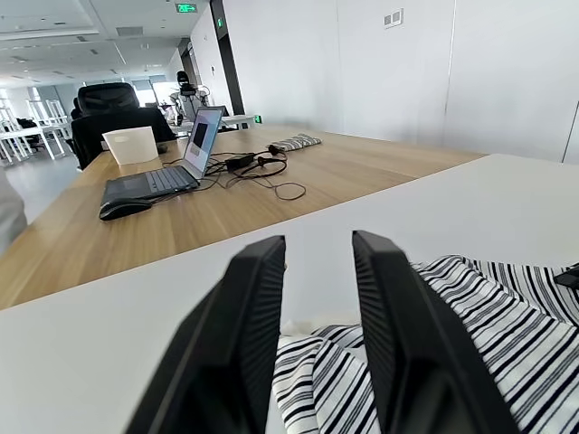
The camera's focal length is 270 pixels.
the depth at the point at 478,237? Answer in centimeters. 40
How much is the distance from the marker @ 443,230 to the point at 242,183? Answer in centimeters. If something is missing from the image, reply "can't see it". can't see it
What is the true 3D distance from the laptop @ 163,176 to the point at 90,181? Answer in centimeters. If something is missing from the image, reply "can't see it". 36
